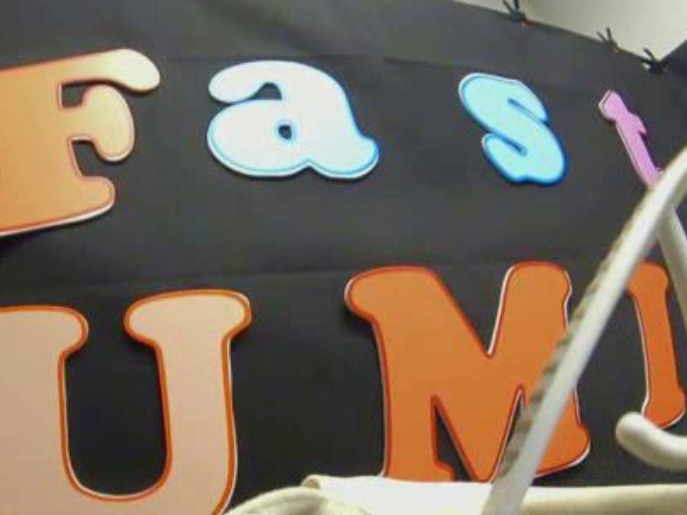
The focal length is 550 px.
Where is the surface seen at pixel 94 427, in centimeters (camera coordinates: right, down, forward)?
(-24.3, 19.7, 47.7)

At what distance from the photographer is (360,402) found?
57.1 centimetres

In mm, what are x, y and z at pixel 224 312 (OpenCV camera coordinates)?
(-125, 66, 561)

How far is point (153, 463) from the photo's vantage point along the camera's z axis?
482mm

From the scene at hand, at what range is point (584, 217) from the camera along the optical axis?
0.740 meters

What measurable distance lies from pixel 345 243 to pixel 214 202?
16.1 centimetres

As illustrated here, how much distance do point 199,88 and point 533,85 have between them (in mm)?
560

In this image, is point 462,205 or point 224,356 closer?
point 224,356

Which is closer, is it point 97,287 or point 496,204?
point 97,287

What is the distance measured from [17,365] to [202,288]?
22.1 centimetres

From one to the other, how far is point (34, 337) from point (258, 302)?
0.247m

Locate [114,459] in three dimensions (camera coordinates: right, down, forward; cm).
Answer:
(-21.9, 23.3, 47.1)

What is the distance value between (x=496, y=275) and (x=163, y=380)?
16.57 inches

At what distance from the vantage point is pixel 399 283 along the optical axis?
62.3 centimetres

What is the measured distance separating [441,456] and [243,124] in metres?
0.515

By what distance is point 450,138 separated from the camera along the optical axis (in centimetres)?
75.7

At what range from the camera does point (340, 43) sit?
0.804 metres

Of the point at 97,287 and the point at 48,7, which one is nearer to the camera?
the point at 97,287

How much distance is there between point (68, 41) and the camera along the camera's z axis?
677 millimetres

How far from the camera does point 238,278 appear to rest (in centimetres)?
58.8

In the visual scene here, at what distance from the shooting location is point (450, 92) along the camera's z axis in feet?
2.619
